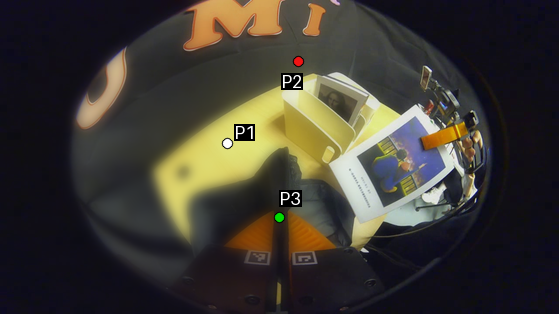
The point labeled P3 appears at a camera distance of 11.4 centimetres.
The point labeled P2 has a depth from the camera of 56.8 centimetres.
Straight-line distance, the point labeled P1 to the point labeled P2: 61.4 centimetres.
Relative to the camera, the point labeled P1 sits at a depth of 50.2 centimetres.
